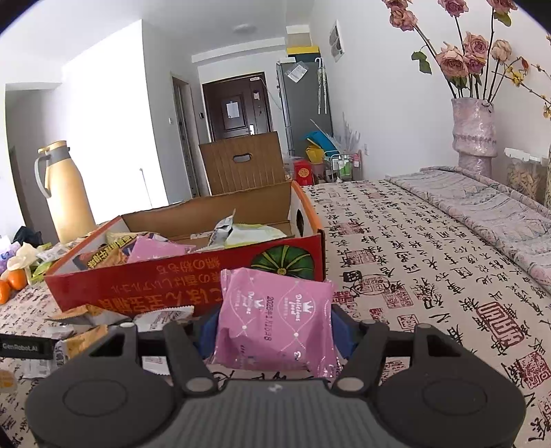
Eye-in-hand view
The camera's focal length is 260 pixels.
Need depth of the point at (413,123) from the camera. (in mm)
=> about 968 mm
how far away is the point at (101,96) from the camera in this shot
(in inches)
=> about 82.5 in
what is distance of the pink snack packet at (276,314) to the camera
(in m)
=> about 0.125 m
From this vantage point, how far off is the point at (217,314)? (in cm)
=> about 12.2 cm
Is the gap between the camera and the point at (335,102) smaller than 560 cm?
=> yes
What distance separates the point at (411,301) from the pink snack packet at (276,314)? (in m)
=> about 0.153 m
